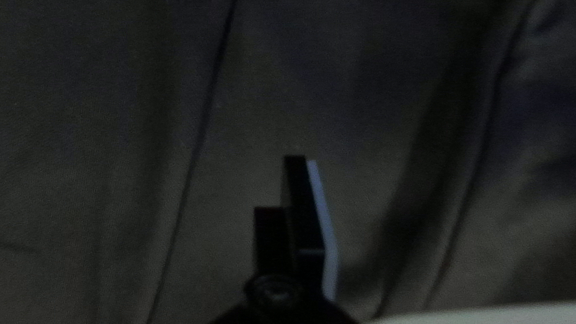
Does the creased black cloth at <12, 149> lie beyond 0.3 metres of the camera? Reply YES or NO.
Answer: NO
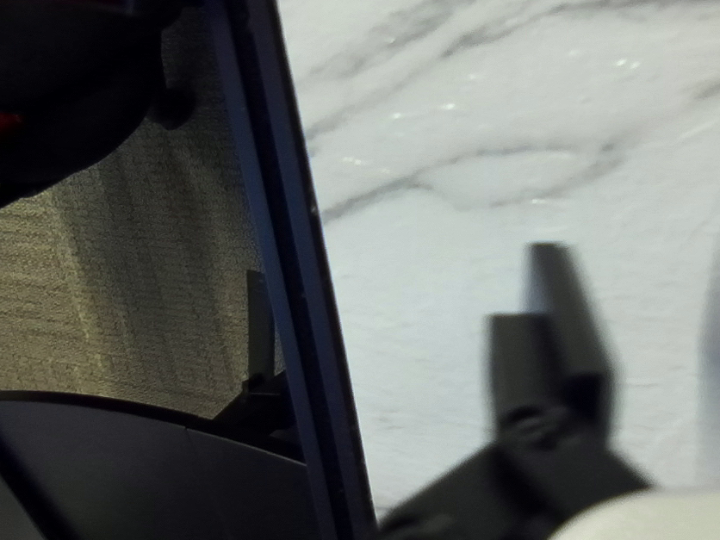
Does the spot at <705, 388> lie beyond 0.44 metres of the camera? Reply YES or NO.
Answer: NO
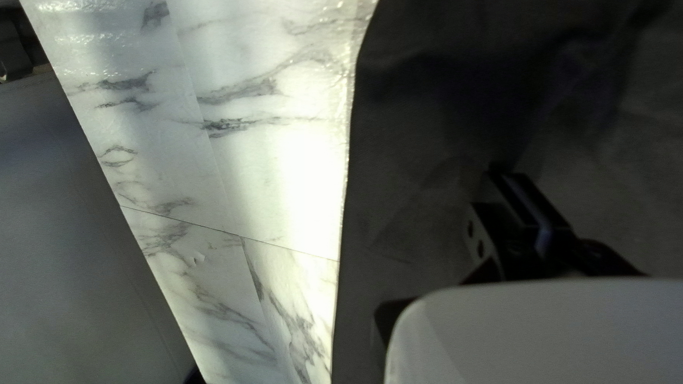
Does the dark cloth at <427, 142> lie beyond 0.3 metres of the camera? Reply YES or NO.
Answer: NO
